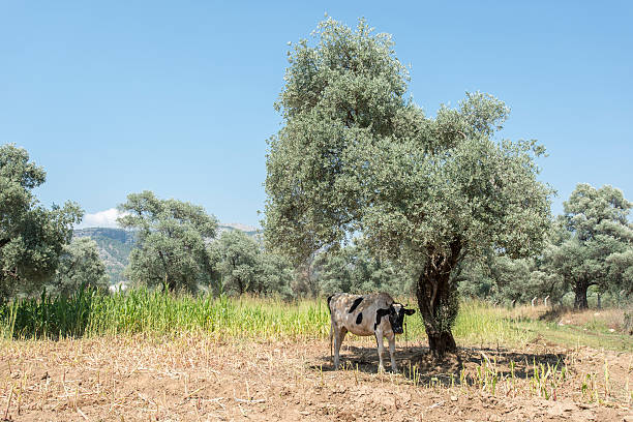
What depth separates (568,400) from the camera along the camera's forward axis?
8.73m

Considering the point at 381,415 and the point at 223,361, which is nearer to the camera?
the point at 381,415

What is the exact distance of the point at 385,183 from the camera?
39.9ft

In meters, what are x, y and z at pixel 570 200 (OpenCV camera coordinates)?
(20.20, -0.86, 37.50)

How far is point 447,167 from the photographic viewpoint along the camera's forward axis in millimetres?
12188

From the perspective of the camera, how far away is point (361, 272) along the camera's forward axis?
4938 centimetres

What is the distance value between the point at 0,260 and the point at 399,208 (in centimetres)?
2209

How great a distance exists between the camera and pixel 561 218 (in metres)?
37.4

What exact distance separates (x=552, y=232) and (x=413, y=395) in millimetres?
6782

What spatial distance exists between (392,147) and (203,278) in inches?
1585

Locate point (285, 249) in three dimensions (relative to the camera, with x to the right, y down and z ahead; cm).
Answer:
(-99, 126, 1537)

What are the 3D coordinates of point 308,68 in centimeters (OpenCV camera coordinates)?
(-27, -492, 1630)

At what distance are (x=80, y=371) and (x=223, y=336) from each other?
6.36 m

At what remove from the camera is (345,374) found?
37.3 ft

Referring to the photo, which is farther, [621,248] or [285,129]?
[621,248]

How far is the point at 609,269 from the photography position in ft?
108

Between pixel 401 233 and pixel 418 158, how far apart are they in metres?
2.04

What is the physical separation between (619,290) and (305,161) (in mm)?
29627

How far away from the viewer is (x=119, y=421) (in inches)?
331

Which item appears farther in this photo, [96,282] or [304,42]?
[96,282]

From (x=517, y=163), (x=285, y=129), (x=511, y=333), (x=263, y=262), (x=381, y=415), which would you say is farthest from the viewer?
(x=263, y=262)

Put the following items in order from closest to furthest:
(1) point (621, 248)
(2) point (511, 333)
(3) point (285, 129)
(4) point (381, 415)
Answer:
(4) point (381, 415)
(3) point (285, 129)
(2) point (511, 333)
(1) point (621, 248)

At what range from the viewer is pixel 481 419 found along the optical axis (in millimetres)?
8078
